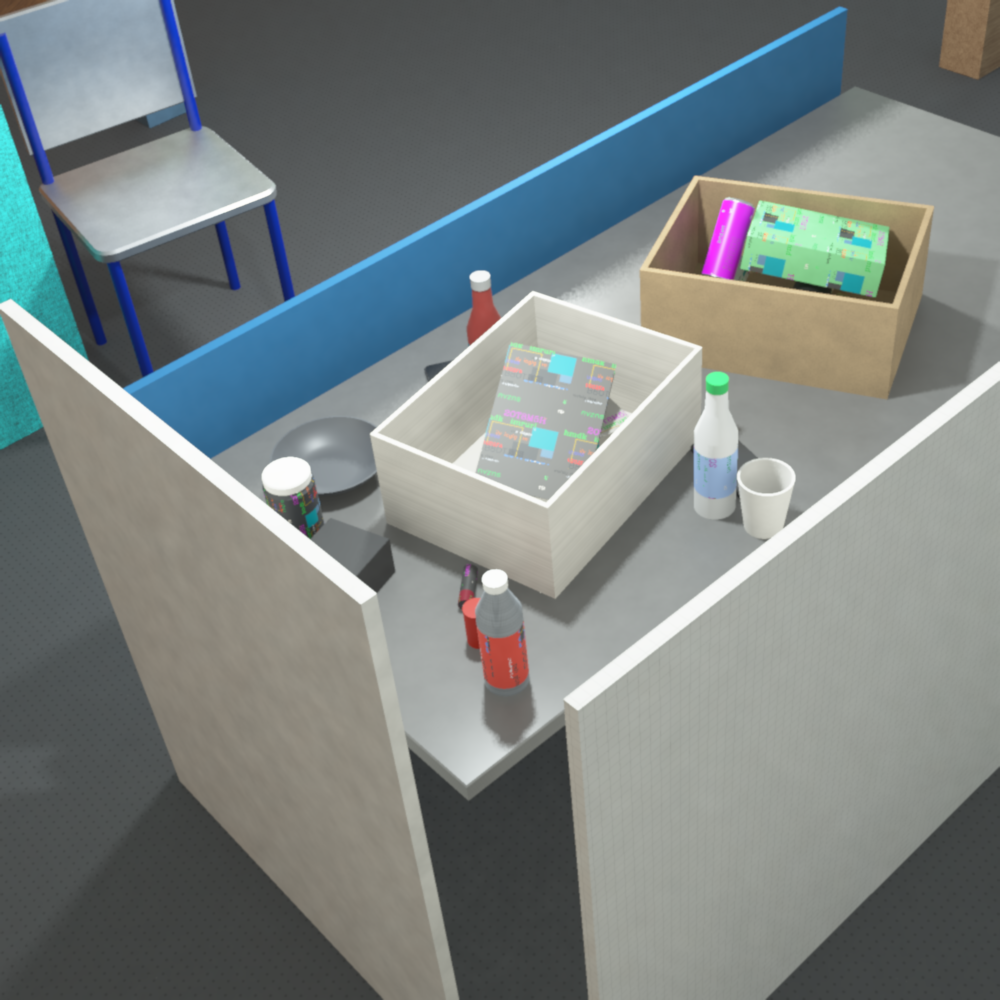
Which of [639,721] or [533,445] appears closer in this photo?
[639,721]

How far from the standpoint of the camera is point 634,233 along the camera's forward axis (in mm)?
2636

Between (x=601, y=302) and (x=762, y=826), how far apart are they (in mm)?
1013

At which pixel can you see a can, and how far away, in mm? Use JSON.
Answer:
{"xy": [728, 239], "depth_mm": 2321}

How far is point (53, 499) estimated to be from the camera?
3.191m

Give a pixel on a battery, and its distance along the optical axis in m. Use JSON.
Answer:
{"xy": [467, 584], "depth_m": 1.967}

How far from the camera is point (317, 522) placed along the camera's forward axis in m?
2.024

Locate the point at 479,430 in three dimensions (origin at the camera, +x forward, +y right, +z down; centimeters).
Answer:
(221.9, -3.2, -10.8)

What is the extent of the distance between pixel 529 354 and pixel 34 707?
4.208 feet

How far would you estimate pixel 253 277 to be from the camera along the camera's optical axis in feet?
12.479

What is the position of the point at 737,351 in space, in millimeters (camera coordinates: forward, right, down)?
(2269, 378, -236)

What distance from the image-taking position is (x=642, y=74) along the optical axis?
14.735ft

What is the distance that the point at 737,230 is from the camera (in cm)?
232.0

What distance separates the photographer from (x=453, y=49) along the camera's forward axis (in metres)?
4.742

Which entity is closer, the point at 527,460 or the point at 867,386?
the point at 527,460

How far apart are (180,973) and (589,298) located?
1.312 m

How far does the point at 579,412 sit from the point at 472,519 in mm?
241

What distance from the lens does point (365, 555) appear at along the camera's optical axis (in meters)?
1.961

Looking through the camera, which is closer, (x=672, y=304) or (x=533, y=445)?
(x=533, y=445)
